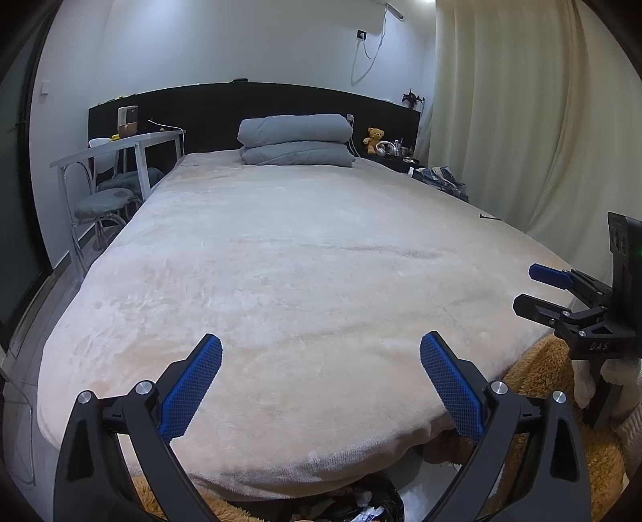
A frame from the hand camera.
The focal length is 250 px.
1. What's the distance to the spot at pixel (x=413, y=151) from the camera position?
213.3 cm
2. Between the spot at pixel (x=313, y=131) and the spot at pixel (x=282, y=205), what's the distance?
88.4 cm
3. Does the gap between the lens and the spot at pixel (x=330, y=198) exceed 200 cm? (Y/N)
N
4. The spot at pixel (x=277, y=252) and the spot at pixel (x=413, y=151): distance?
225.5 cm
